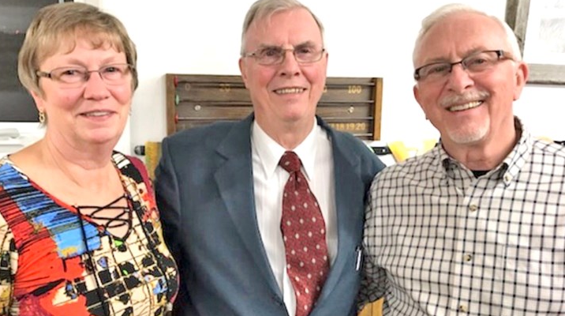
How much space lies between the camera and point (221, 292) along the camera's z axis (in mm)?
1012

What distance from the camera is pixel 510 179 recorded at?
96 centimetres

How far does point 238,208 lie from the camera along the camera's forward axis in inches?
40.8

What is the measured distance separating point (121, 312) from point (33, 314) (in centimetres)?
14

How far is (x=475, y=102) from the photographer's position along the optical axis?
98cm

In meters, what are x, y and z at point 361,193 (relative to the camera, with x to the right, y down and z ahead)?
(0.19, 0.09, 1.14)

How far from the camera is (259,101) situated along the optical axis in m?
1.14

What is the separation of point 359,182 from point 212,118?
76 cm

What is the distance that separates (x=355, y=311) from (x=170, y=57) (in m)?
1.07

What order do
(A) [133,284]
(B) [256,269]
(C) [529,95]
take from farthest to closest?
(C) [529,95] → (B) [256,269] → (A) [133,284]

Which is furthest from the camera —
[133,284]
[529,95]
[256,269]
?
[529,95]

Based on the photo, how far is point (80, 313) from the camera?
0.75 m

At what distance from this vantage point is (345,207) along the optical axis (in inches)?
43.5

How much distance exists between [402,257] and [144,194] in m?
0.58

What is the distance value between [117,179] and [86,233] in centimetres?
15

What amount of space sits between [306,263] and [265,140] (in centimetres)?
30

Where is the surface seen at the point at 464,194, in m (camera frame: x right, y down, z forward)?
(0.38, 0.08, 1.00)

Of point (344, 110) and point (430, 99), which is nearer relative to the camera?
point (430, 99)

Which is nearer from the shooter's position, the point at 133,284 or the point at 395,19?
the point at 133,284

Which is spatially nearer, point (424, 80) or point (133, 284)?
point (133, 284)

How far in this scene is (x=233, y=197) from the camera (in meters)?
1.05

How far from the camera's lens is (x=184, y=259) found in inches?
41.4

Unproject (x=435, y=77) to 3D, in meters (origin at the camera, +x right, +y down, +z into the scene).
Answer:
(0.33, -0.17, 1.03)
